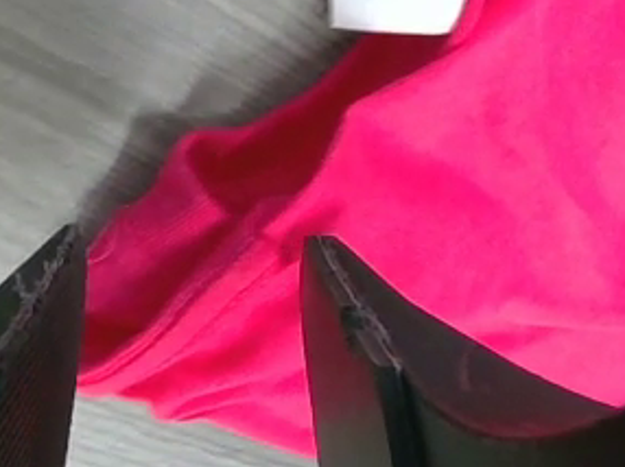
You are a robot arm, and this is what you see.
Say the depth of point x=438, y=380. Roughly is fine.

Roughly 8 cm.

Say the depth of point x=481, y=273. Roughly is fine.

Roughly 22 cm.

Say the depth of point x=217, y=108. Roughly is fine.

Roughly 19 cm.

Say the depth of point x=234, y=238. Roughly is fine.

Roughly 18 cm.

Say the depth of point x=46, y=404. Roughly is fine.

Roughly 10 cm.

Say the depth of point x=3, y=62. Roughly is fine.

Roughly 17 cm.

